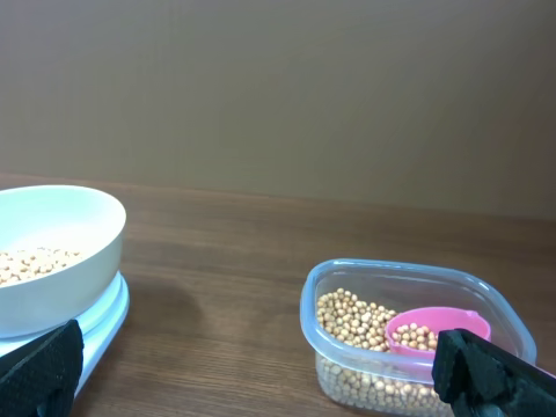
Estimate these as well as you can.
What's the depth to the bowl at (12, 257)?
approximately 0.333 m
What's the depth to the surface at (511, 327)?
approximately 0.280 m
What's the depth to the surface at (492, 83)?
approximately 0.540 m
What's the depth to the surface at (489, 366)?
approximately 0.079 m
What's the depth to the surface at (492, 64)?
approximately 0.529 m
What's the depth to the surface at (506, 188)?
approximately 0.606 m
